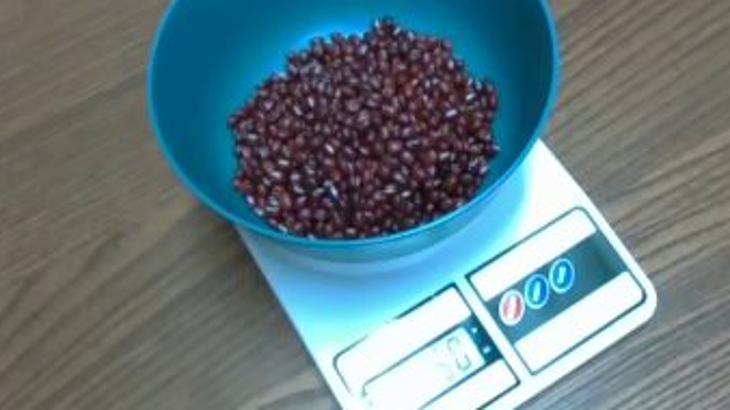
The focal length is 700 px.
So which is further, the spot at [80, 139] or the spot at [454, 367]?
spot at [80, 139]

So which is further, the spot at [199, 301] or the spot at [33, 16]?
spot at [33, 16]

So which is further, the spot at [428, 378] or the spot at [305, 33]?
spot at [305, 33]

So which is further, the spot at [206, 247] or the white scale near [463, 352]?
spot at [206, 247]

i need the depth for the light blue bowl near [353, 70]
[mm]
347

Between the spot at [454, 367] and the white scale near [463, 352], what's the distance (mm)?
8

